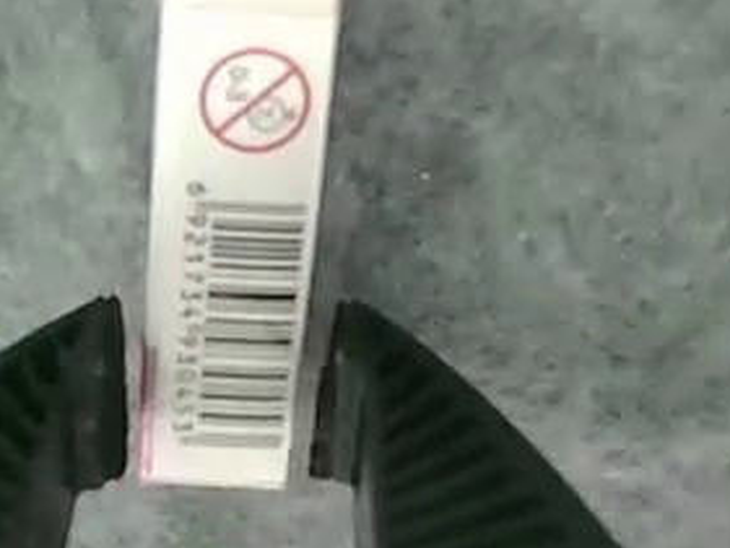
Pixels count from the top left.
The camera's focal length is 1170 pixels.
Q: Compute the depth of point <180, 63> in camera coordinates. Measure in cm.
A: In camera coordinates, point <180, 63> has a depth of 10.0 cm.
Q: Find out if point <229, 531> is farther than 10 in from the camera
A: No
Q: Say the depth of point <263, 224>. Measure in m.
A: Point <263, 224> lies at roughly 0.107 m from the camera.
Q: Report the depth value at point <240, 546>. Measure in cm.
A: The estimated depth of point <240, 546> from the camera is 14.7 cm.
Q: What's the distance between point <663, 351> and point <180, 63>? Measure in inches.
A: Measured in 3D, the distance from point <663, 351> to point <180, 63> is 2.6 in.
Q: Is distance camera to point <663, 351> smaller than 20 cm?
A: Yes
